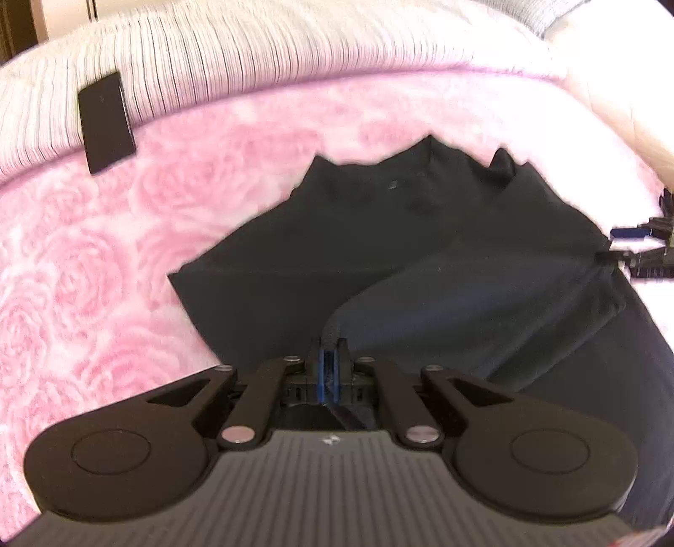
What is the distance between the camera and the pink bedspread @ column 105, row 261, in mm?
243 mm

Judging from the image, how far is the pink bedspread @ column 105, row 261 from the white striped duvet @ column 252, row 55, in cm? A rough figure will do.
37 cm

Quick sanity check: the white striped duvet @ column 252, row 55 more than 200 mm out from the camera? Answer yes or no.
yes

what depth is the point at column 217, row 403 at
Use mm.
75 mm

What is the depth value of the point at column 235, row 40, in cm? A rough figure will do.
37 cm

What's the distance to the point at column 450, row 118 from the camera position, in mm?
435 mm

